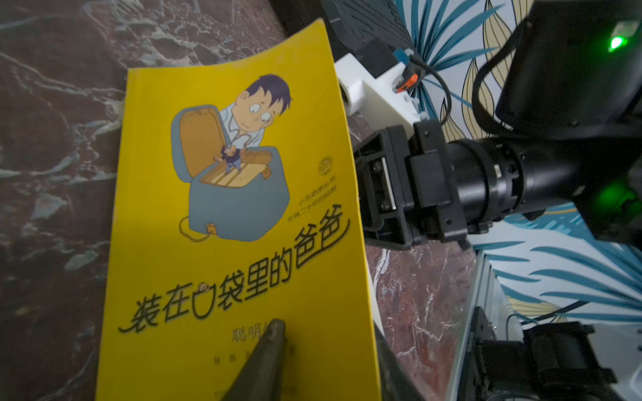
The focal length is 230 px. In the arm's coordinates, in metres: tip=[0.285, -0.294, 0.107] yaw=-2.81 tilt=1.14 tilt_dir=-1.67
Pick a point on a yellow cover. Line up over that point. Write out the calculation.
Yellow cover: at (237, 237)
Where the gripper would land: (230, 329)
Offset right in the picture ≈ -0.030 m, ignoring height (the point only appears right of the landing spot because of the viewpoint)
Offset up in the picture ≈ 0.039 m
Picture right, in the arm's axes = (cos(yaw), sin(yaw)) = (cos(-2.81), sin(-2.81)) = (-0.946, -0.326)
Picture up, in the arm's axes = (-sin(yaw), cos(yaw)) = (0.326, -0.946)
Move = offset right * picture right + offset up * picture up = -0.030 * (-0.946, -0.326) + 0.039 * (0.326, -0.946) = (0.041, -0.027) m
Goal = tip + move = (0.285, -0.294) + (0.041, -0.027) = (0.326, -0.321) m
Distance to move = sqrt(0.041^2 + (-0.027)^2) = 0.049 m
Lined up already (within 0.02 m)? 0.049 >= 0.02, so no
